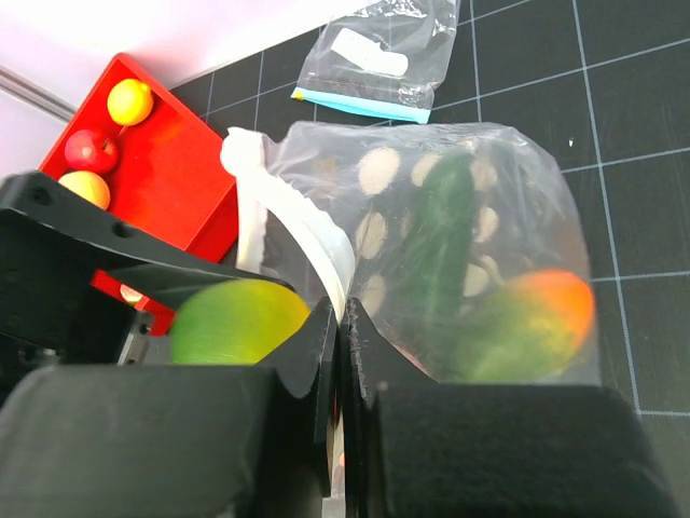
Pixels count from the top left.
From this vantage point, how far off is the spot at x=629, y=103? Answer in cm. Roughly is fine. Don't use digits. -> Thirty-nine centimetres.
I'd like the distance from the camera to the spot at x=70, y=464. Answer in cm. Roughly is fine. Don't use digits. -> Three centimetres.
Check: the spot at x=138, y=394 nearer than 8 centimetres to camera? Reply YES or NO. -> YES.
